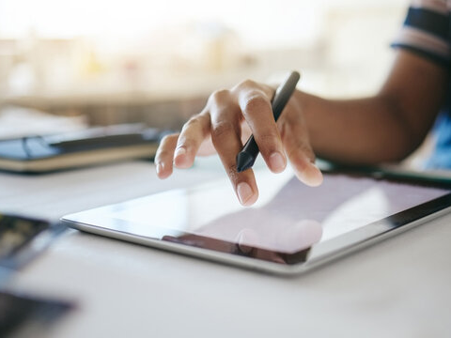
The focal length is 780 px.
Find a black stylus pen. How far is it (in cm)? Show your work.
Location: (277, 110)
Endpoints: (238, 171), (297, 72)
Apparent size = √((297 - 238)² + (171 - 72)²) = 115 px
Actual size ≈ 9.1 cm
Distance = focal length × actual size / apparent size = 780 × 9.1 / 115 = 61.7 cm
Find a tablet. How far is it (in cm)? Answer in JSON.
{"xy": [276, 220], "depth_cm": 51.1}
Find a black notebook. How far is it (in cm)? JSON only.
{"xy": [58, 150], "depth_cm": 74.4}
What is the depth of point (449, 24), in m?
0.958
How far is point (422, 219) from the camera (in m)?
0.513
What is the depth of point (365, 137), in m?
0.849
